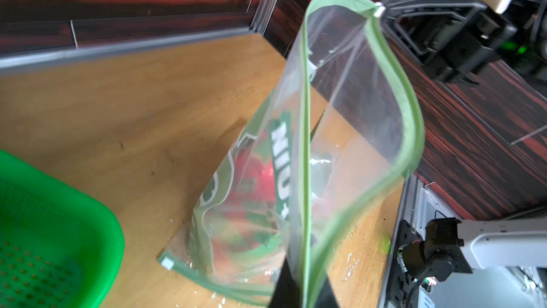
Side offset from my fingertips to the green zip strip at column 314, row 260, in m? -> 0.006 metres right
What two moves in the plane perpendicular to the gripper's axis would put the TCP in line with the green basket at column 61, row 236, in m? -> 0.257 metres left, 0.110 metres down
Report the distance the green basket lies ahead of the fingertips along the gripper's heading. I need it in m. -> 0.086 metres
